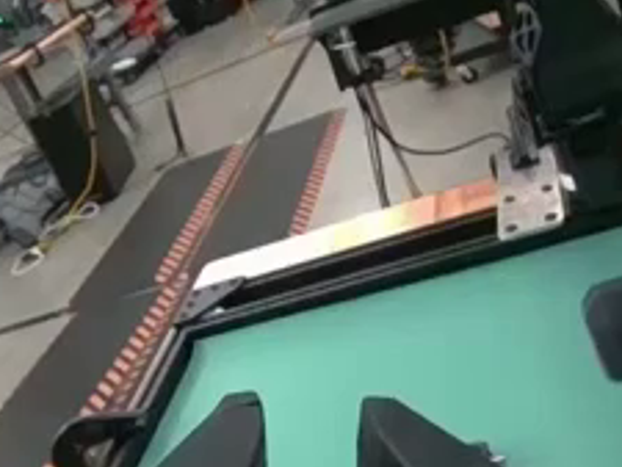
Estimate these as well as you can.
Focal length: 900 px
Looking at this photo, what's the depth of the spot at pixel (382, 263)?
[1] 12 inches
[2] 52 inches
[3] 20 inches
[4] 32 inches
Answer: 4
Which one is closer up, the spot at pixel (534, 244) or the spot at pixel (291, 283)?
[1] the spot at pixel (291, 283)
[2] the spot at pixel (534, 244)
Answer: 2
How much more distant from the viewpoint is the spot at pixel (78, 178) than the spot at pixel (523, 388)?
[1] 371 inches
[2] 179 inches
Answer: 2
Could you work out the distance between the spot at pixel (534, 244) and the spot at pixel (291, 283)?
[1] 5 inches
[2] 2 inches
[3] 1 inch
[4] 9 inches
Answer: 4
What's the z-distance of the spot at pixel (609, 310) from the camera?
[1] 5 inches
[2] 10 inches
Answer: 2
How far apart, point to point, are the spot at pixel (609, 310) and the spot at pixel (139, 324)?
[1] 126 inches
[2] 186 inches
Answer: 1
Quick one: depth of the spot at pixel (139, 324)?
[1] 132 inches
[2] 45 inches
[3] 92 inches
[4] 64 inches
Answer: 1
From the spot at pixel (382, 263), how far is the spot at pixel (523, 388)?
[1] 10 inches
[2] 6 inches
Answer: 1
